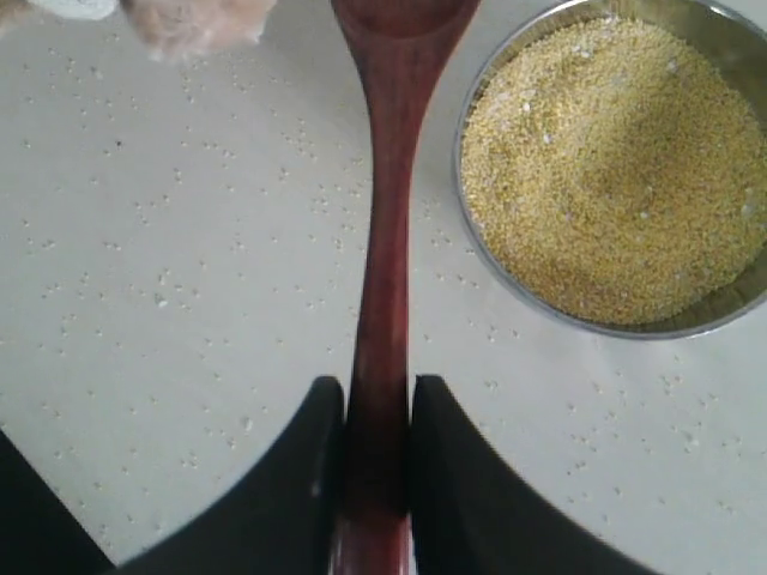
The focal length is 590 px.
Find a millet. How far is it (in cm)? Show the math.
Pixel: (611, 180)
Edges: (540, 40), (692, 304)
Span in pixels = √((692 - 540)² + (304 - 40)²) = 305 px
True span ≈ 12.3 cm
Depth = focal length × true span / span in pixels = 590 × 12.3 / 305 = 23.8 cm
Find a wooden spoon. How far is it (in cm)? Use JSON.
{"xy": [386, 216], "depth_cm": 11.3}
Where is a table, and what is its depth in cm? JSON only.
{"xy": [157, 301], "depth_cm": 29.4}
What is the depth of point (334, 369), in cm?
28.5
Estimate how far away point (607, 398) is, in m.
0.277
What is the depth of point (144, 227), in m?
0.298
